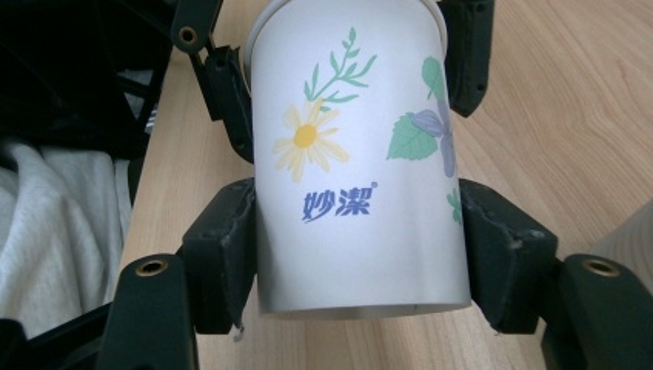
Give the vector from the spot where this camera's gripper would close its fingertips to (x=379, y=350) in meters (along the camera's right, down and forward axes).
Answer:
(0.017, 0.072, 0.046)

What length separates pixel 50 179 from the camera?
0.765 ft

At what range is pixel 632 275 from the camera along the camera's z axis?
0.202 feet

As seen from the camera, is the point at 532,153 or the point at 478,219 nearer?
the point at 478,219

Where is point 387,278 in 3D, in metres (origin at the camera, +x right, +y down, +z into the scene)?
(0.012, 0.018, 0.065)

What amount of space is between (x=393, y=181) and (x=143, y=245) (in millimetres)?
202

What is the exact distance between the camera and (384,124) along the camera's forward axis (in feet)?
0.234

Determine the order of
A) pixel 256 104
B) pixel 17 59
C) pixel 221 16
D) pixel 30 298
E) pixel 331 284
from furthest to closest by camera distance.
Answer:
1. pixel 221 16
2. pixel 17 59
3. pixel 30 298
4. pixel 256 104
5. pixel 331 284

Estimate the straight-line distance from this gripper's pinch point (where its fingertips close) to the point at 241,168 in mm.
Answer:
144

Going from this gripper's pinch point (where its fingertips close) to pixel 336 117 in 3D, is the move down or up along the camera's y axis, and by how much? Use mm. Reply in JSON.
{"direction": "up", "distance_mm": 21}

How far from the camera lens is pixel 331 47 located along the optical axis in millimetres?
74

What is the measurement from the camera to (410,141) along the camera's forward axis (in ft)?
0.237

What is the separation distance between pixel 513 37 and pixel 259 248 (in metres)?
0.278

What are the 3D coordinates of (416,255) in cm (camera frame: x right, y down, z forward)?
(1.8, 1.4, 6.8)

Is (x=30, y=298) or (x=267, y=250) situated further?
(x=30, y=298)

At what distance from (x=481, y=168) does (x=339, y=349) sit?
132 mm

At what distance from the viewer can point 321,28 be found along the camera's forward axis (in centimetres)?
7.6

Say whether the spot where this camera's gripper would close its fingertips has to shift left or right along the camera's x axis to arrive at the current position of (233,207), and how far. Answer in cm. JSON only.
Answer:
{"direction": "left", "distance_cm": 3.0}

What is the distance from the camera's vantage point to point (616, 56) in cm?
23.3

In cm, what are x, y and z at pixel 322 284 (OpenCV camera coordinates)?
(-0.1, 2.0, 6.7)

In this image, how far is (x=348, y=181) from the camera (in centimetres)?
6.9

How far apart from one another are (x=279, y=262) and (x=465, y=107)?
9.7 cm

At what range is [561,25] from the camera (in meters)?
0.260

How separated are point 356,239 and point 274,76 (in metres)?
0.044

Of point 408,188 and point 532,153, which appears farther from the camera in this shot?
point 532,153

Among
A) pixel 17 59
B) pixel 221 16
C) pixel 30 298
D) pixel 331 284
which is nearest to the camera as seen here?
pixel 331 284
